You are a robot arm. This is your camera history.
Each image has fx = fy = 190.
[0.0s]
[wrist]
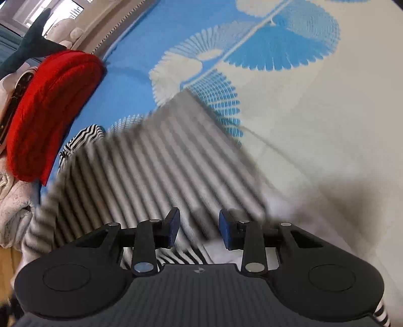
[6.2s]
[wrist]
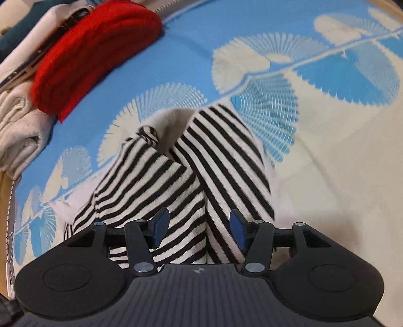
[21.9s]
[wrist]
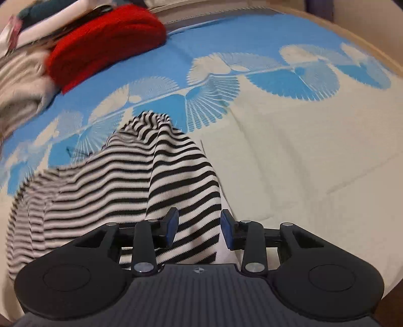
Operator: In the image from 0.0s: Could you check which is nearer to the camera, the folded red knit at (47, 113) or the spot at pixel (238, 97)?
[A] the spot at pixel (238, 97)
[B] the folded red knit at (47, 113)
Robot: [A]
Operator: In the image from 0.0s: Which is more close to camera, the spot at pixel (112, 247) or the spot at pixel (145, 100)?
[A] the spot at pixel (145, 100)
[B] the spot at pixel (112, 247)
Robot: [B]
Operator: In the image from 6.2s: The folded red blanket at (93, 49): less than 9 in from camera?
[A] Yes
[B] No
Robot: [B]
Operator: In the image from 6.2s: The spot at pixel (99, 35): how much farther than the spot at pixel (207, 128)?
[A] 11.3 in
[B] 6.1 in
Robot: [B]
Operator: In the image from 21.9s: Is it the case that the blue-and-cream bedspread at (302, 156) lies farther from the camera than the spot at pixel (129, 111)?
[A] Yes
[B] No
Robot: [B]
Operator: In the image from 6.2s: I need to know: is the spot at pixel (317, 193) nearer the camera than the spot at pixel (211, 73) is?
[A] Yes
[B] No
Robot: [A]
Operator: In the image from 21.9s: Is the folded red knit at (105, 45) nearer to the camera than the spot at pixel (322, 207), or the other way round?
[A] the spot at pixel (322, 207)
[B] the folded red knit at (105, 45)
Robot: [A]
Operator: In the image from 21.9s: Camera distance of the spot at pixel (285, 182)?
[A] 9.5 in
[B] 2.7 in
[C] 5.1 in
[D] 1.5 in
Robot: [A]
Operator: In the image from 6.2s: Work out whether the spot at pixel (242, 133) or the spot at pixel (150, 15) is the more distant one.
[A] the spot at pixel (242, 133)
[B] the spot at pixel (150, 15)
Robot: [B]
